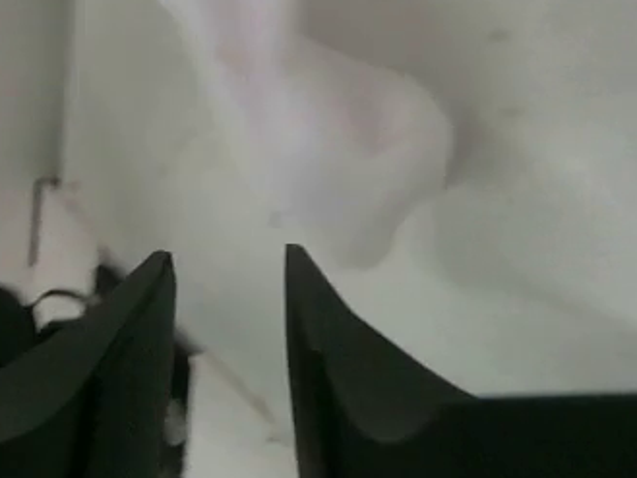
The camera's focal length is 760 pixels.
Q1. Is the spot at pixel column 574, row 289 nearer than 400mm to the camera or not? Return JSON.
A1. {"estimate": true}

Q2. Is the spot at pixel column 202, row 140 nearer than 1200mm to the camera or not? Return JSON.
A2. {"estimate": true}

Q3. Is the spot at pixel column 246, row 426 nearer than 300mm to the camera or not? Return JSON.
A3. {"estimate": false}

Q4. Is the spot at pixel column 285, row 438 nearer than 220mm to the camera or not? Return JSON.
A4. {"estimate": false}

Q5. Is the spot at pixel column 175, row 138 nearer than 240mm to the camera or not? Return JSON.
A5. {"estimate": false}

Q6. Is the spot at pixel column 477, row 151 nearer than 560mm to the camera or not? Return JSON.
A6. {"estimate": true}

